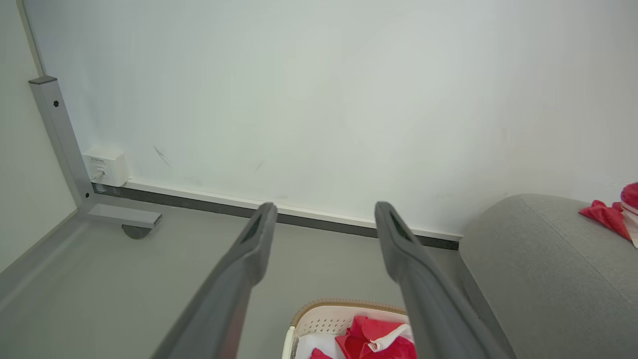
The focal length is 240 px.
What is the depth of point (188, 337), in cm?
5.6
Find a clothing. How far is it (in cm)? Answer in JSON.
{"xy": [371, 344], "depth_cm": 41.1}
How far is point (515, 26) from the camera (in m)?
0.498
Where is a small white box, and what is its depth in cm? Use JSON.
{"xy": [106, 166], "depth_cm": 63.4}
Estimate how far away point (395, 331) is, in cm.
44.0
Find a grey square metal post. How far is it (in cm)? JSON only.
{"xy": [57, 129], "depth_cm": 46.1}
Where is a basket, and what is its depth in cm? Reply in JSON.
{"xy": [322, 324], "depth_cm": 45.5}
